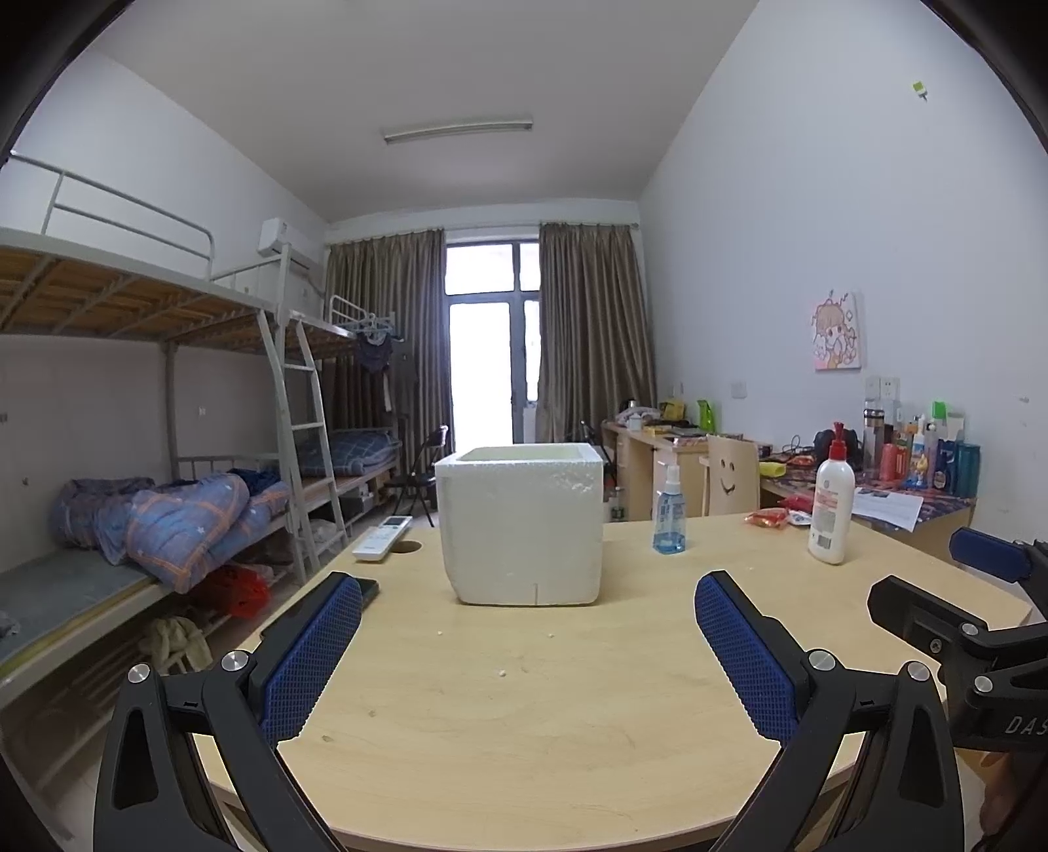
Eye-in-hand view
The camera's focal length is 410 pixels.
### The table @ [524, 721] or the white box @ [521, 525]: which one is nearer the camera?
the table

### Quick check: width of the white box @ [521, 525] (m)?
approx. 0.174 meters

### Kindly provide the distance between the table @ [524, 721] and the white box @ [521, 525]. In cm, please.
approx. 20.4 centimeters

